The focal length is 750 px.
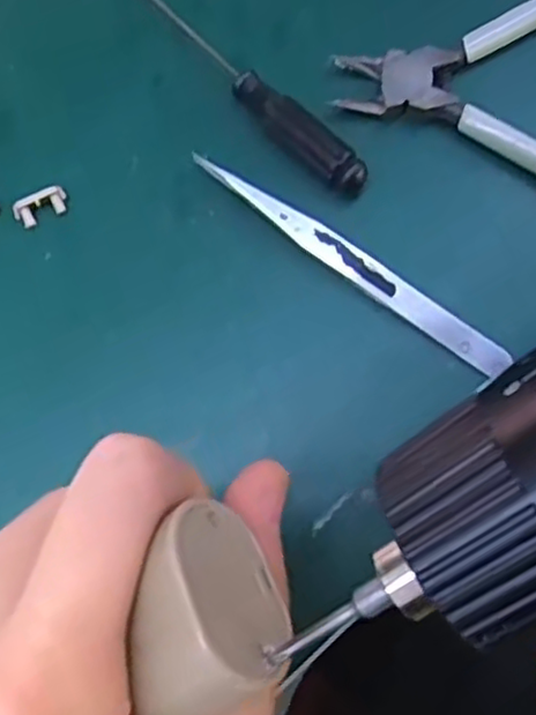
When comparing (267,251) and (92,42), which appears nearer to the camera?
(267,251)

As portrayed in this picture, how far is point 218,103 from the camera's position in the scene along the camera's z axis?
0.919ft

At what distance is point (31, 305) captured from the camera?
27.8 cm

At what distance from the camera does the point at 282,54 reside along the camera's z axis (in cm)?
28.0

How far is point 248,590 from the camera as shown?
0.137 m

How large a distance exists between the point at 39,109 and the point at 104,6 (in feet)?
0.161

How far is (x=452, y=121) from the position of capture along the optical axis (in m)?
0.264

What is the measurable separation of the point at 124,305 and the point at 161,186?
46 mm

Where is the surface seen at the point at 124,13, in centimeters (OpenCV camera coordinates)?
(-5.7, -13.5, 29.2)

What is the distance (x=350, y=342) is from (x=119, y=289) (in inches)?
3.42

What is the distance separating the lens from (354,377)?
0.839 ft

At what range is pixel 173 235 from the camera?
274 millimetres

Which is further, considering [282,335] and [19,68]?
[19,68]

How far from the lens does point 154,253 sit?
274 mm

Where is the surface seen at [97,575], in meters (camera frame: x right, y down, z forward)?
(-0.028, 0.036, 0.126)

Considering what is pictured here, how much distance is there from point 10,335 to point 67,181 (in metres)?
0.061

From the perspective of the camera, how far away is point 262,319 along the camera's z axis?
264 mm

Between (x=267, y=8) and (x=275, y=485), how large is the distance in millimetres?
207

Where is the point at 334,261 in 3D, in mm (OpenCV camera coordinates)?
(23, -33, 259)

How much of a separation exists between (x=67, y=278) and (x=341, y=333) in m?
0.103

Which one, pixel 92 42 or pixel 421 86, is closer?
pixel 421 86
